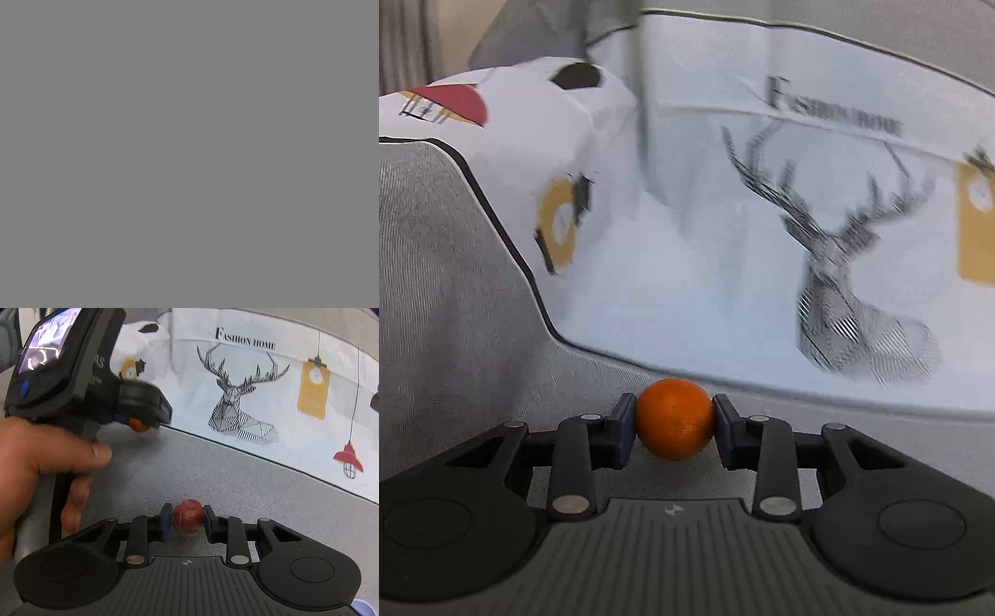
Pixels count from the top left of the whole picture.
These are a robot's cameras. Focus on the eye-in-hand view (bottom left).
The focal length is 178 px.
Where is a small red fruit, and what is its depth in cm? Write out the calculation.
Pixel: (188, 517)
Endpoints: (188, 533), (189, 499)
Size in the image = sqrt((189 - 188)^2 + (533 - 499)^2) = 34 px
True size: about 2.7 cm
Depth = focal length * true size / size in the image = 178 * 2.7 / 34 = 14.1 cm
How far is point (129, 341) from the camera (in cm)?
27.2
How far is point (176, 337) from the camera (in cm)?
31.8
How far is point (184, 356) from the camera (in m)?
0.333
